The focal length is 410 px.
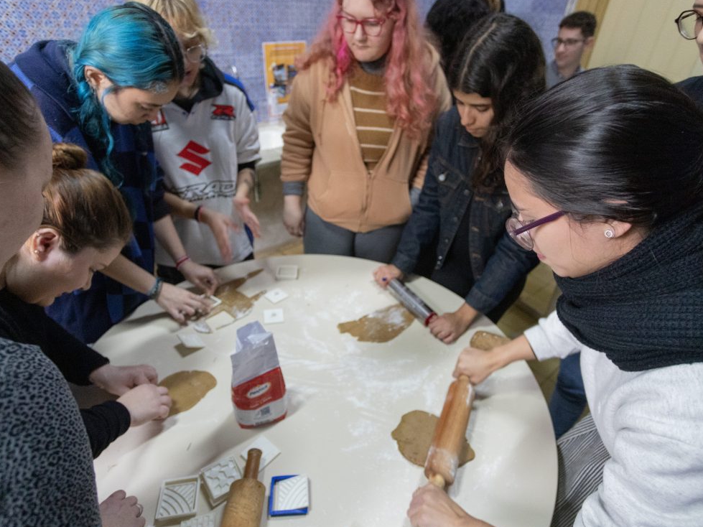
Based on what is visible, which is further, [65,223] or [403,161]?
[403,161]

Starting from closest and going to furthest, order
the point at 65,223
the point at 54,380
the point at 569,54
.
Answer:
the point at 54,380 < the point at 65,223 < the point at 569,54

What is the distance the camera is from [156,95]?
1206 millimetres

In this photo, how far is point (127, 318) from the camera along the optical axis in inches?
55.2

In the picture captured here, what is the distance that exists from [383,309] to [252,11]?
222cm

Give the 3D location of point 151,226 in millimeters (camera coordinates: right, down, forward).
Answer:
(-781, -142, 1588)

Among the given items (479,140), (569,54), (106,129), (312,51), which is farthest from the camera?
(569,54)

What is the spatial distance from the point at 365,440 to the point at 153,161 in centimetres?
124

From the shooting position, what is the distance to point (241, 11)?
8.43 ft

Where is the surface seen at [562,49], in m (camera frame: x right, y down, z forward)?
(1.47, -1.49, 2.92)

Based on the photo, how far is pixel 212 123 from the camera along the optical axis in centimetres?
176

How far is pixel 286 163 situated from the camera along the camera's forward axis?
207cm

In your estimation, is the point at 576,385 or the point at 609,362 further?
the point at 576,385

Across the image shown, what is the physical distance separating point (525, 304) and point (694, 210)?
2.38m

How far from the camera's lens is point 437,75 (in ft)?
5.96

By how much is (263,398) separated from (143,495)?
1.07 ft

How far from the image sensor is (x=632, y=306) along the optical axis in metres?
0.71

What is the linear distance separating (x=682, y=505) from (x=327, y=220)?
1597 millimetres

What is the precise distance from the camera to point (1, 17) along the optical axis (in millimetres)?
1826

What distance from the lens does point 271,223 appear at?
348 cm

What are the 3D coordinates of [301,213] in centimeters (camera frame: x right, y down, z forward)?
(-26, -26, 214)

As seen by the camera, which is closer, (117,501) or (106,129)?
(117,501)

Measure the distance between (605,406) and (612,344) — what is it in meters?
0.17
